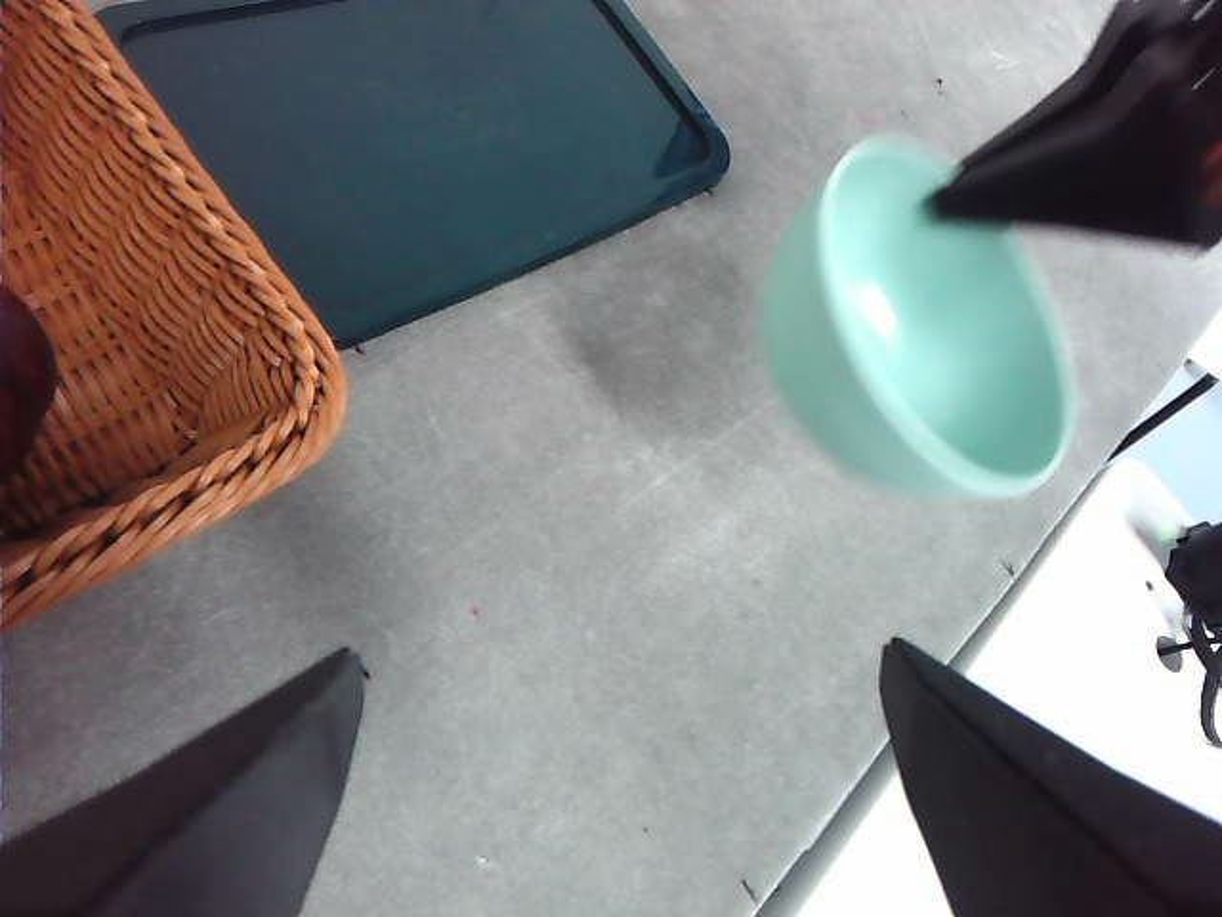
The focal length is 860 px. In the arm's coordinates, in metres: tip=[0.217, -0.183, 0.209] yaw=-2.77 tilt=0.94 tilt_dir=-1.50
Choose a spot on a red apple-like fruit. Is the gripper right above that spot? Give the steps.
Red apple-like fruit: at (27, 358)
Spot straight below the gripper: (403, 833)
Error right in the picture ≈ -0.121 m
Error up in the picture ≈ 0.100 m
Picture right, in the arm's axes = (cos(yaw), sin(yaw)) = (cos(-2.77), sin(-2.77)) = (-0.932, -0.363)
Picture up, in the arm's axes = (-sin(yaw), cos(yaw)) = (0.363, -0.932)
Move = error right × picture right + error up × picture up = -0.121 × (-0.932, -0.363) + 0.100 × (0.363, -0.932) = (0.149, -0.049) m
Goal = tip + move = (0.217, -0.183) + (0.149, -0.049) = (0.366, -0.232) m
Length of the move = √(0.149² + (-0.049)²) = 0.157 m
Lined up (within 0.02 m)? 0.157 ≥ 0.02, so no
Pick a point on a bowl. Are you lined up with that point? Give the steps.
Bowl: at (913, 348)
Spot straight below the gripper: (403, 833)
Error right in the picture ≈ 0.154 m
Error up in the picture ≈ 0.164 m
Picture right, in the arm's axes = (cos(yaw), sin(yaw)) = (cos(-2.77), sin(-2.77)) = (-0.932, -0.363)
Picture up, in the arm's axes = (-sin(yaw), cos(yaw)) = (0.363, -0.932)
Move = error right × picture right + error up × picture up = 0.154 × (-0.932, -0.363) + 0.164 × (0.363, -0.932) = (-0.084, -0.209) m
Goal = tip + move = (0.217, -0.183) + (-0.084, -0.209) = (0.133, -0.392) m
Length of the move = √((-0.084)² + (-0.209)²) = 0.225 m
Lined up (within 0.02 m)? 0.225 ≥ 0.02, so no
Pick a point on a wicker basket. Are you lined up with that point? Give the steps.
Wicker basket: at (201, 377)
Spot straight below the gripper: (403, 833)
Error right in the picture ≈ -0.086 m
Error up in the picture ≈ 0.126 m
Picture right, in the arm's axes = (cos(yaw), sin(yaw)) = (cos(-2.77), sin(-2.77)) = (-0.932, -0.363)
Picture up, in the arm's axes = (-sin(yaw), cos(yaw)) = (0.363, -0.932)
Move = error right × picture right + error up × picture up = -0.086 × (-0.932, -0.363) + 0.126 × (0.363, -0.932) = (0.126, -0.086) m
Goal = tip + move = (0.217, -0.183) + (0.126, -0.086) = (0.343, -0.269) m
Length of the move = √(0.126² + (-0.086)²) = 0.153 m
Lined up (within 0.02 m)? 0.153 ≥ 0.02, so no
